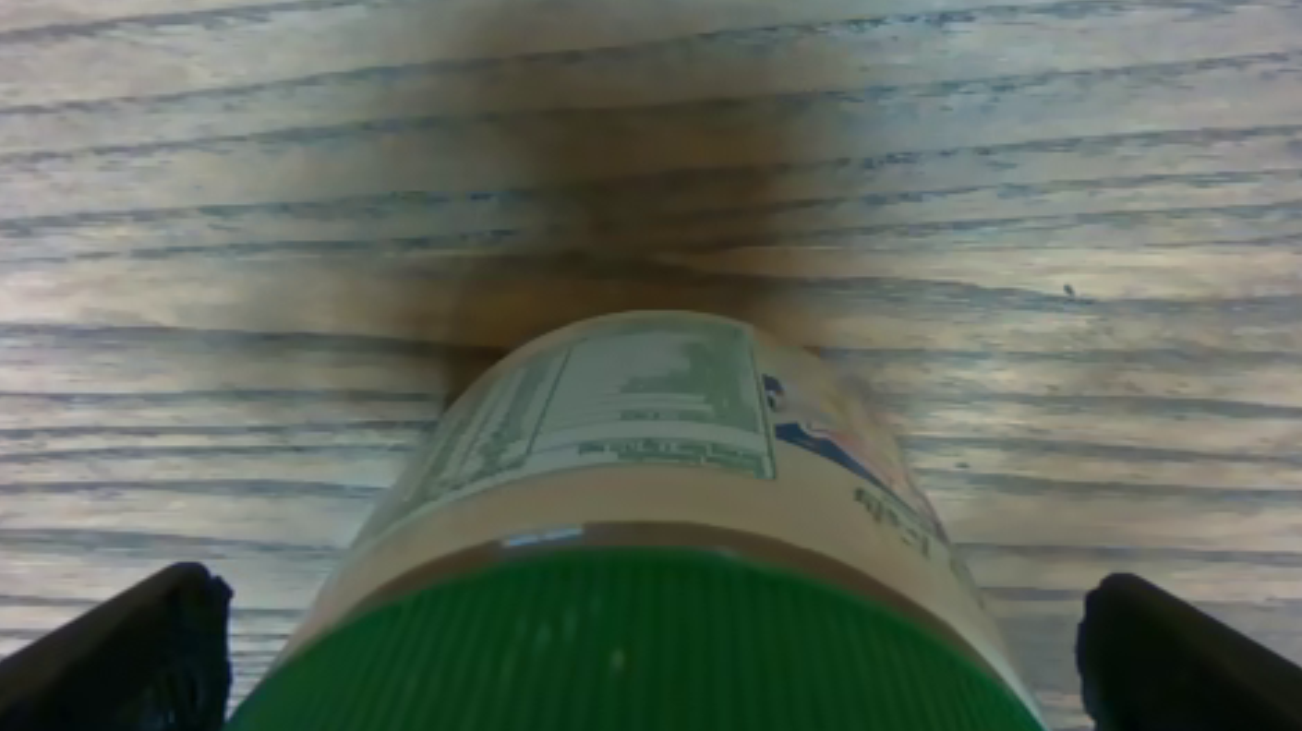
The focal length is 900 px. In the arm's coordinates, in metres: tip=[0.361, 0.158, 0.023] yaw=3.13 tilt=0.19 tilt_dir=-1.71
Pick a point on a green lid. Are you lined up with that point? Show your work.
Green lid: at (596, 665)
Spot straight below the gripper: (674, 491)
Error right in the image ≈ -0.005 m
Error up in the image ≈ 0.020 m, after correcting for the viewing angle (in raw pixels, the point is below the landing spot)
Image right, in the arm's axes = (cos(yaw), sin(yaw)) = (cos(3.13), sin(3.13)) = (-1.000, 0.012)
Image up, in the arm's axes = (-sin(yaw), cos(yaw)) = (-0.012, -1.000)
Move = error right · image right + error up · image up = -0.005 · (-1.000, 0.012) + 0.020 · (-0.012, -1.000) = (0.005, -0.020) m
Goal = tip + move = (0.361, 0.158) + (0.005, -0.020) = (0.366, 0.138) m
Length of the move = √(0.005² + (-0.020)²) = 0.021 m
Lined up (within 0.02 m)? 0.021 ≥ 0.02, so no
